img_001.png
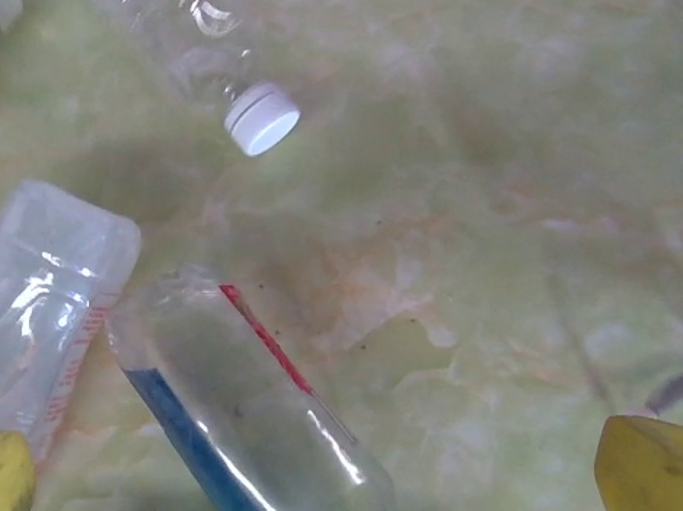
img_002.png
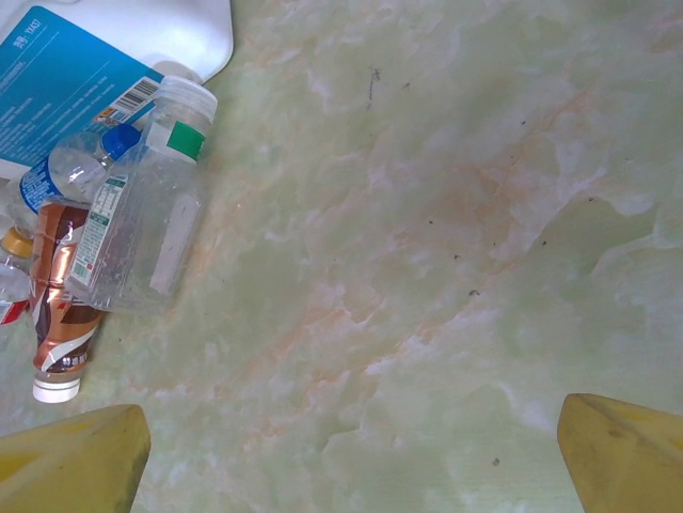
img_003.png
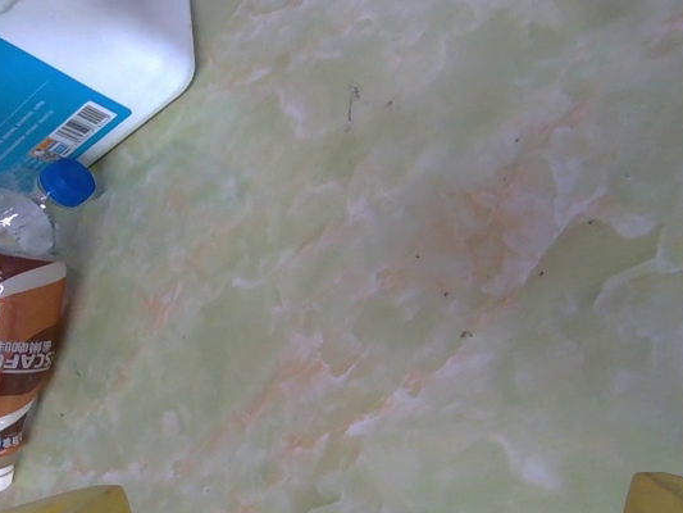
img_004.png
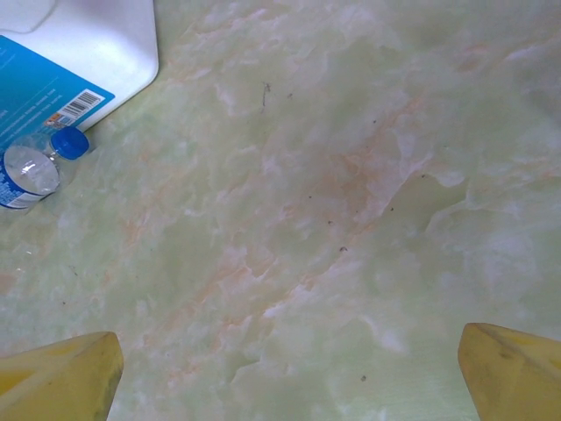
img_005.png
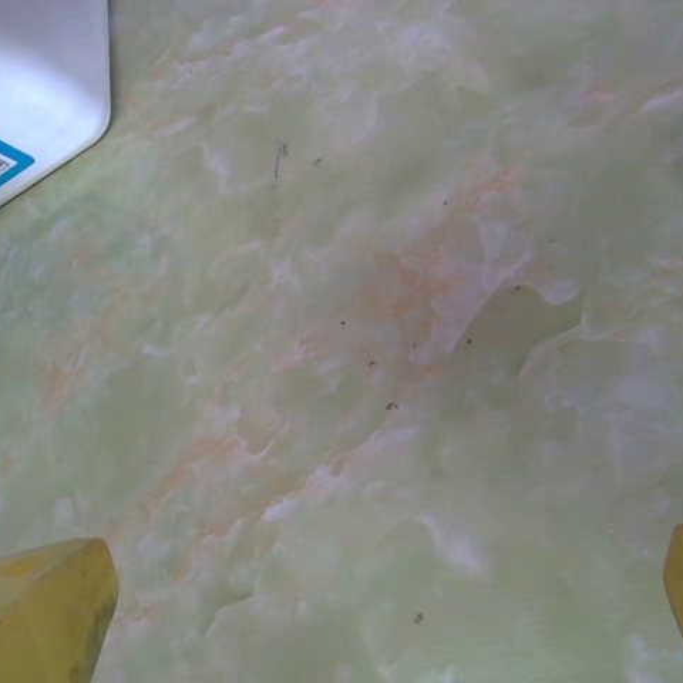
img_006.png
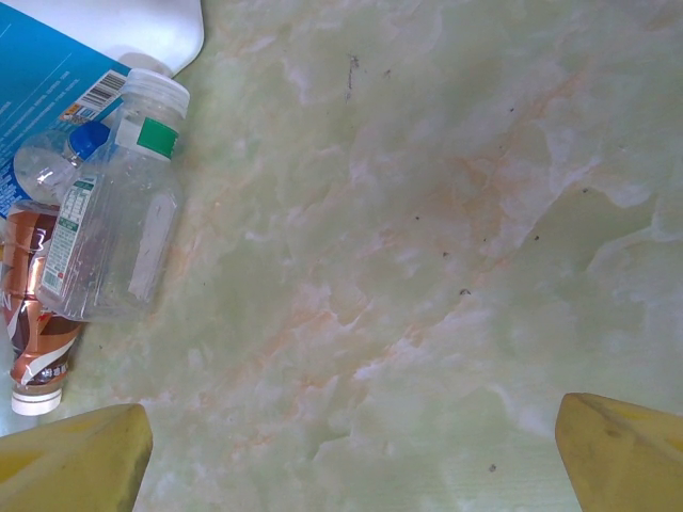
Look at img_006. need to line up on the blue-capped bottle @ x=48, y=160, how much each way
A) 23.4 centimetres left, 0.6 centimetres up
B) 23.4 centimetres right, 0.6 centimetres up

A) 23.4 centimetres left, 0.6 centimetres up

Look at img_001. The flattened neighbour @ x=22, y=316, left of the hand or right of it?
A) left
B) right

A) left

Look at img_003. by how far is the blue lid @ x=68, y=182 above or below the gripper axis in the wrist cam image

0.9 centimetres up

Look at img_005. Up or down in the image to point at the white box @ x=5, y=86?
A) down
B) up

B) up

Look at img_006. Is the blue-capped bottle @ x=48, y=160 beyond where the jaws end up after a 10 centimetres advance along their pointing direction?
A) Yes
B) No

A) Yes

